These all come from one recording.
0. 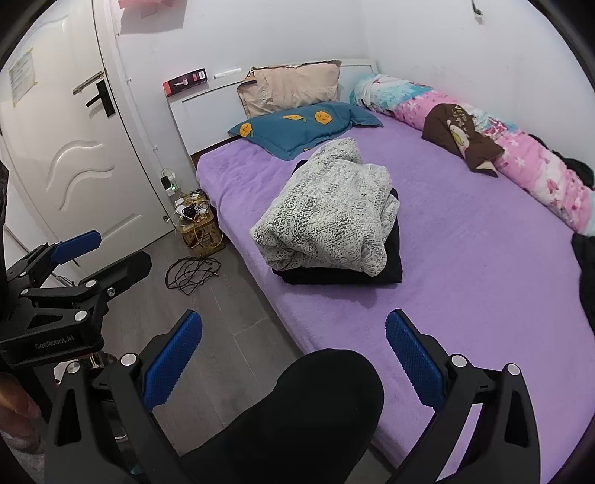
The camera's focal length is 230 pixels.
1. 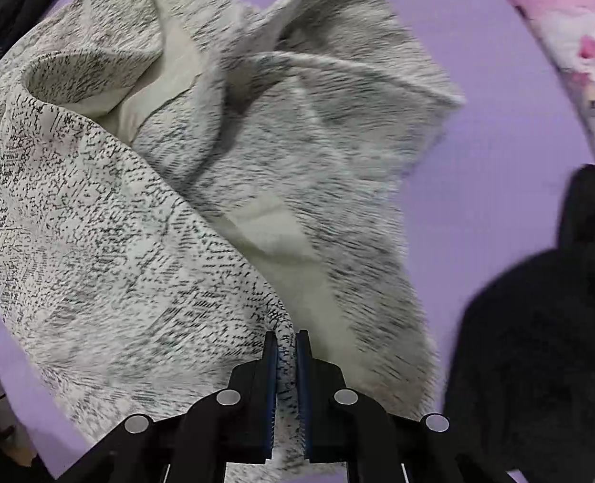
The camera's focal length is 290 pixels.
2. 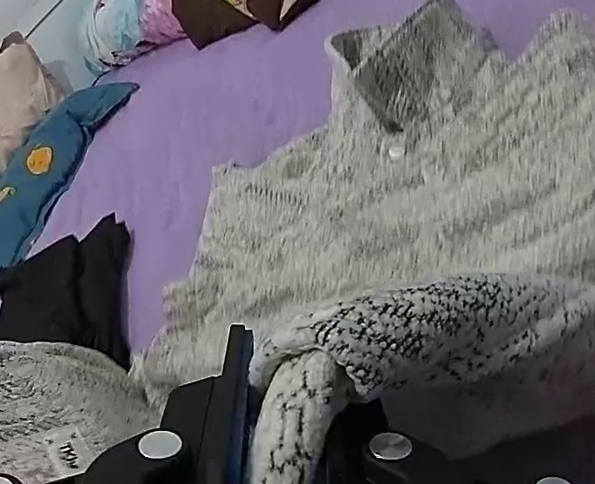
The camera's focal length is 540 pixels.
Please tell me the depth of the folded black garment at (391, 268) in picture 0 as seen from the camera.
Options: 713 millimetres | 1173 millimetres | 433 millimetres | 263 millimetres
433 millimetres
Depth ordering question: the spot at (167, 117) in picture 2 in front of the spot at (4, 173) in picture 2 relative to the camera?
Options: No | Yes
Yes
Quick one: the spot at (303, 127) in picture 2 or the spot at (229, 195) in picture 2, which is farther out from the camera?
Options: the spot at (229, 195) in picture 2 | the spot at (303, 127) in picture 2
the spot at (303, 127) in picture 2
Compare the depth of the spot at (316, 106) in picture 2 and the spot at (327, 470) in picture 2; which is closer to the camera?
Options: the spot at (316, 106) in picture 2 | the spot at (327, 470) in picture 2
the spot at (327, 470) in picture 2
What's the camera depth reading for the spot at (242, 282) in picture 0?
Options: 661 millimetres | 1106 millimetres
1106 millimetres
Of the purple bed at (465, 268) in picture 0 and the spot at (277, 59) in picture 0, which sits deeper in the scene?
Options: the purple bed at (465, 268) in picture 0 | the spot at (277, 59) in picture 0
the spot at (277, 59) in picture 0
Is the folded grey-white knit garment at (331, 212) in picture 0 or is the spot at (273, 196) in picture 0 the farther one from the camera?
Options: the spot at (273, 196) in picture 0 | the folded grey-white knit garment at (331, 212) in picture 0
the spot at (273, 196) in picture 0
